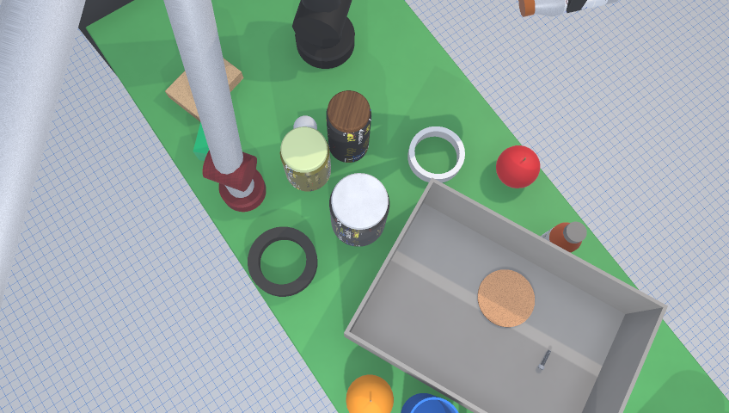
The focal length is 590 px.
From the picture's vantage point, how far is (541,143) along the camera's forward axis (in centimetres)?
185.7

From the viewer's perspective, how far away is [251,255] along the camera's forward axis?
92.9cm

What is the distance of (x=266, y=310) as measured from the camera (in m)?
1.698

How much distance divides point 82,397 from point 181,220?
0.557 m

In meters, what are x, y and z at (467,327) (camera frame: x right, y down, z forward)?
(0.163, 0.192, 0.931)

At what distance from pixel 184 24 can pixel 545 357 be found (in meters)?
0.709

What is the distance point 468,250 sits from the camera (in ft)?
3.159

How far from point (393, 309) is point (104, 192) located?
47.27 inches

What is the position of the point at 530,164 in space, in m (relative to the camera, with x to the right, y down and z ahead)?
(0.267, -0.067, 0.940)

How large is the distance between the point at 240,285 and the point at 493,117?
38.70 inches

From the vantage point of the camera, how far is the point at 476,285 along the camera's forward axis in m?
0.949

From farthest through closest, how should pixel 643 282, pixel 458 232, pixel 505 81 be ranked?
pixel 505 81 > pixel 643 282 > pixel 458 232

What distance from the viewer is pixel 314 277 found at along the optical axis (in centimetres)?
94.7

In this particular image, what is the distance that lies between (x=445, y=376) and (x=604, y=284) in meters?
0.277

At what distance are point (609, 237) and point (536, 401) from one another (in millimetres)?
1022

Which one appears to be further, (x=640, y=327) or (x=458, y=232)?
(x=458, y=232)

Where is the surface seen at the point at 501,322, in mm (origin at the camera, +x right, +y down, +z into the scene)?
(218, 183, 931)

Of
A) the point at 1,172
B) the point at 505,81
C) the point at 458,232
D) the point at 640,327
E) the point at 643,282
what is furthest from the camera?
the point at 505,81

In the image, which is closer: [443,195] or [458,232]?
[443,195]

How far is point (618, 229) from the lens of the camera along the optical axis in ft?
5.878

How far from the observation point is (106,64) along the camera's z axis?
188.3cm

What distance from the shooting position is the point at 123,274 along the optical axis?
67.42 inches
